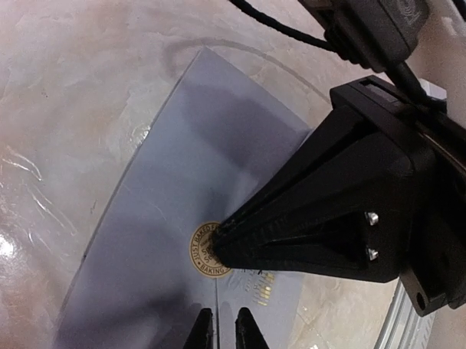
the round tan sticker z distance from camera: 11.7cm
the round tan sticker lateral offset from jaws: 0.9cm left
